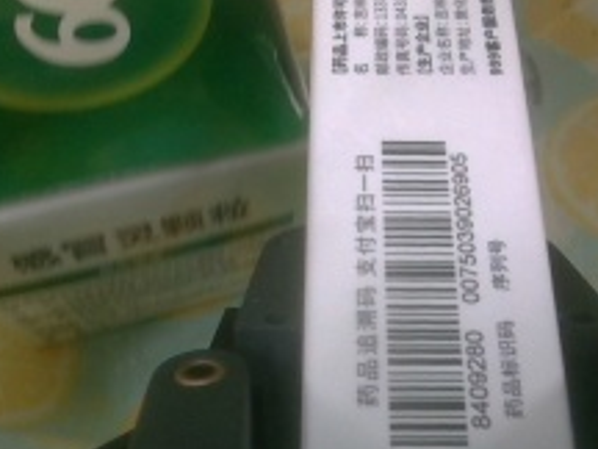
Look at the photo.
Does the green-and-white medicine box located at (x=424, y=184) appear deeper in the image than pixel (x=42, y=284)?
no
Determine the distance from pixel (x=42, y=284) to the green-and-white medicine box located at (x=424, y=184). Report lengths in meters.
Just about 0.09 meters.
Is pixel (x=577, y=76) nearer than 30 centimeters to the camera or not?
yes
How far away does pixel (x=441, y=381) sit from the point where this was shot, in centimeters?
It's about 6 centimeters away.
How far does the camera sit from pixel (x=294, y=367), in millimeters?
About 71 millimeters.
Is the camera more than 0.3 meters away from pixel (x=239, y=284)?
no
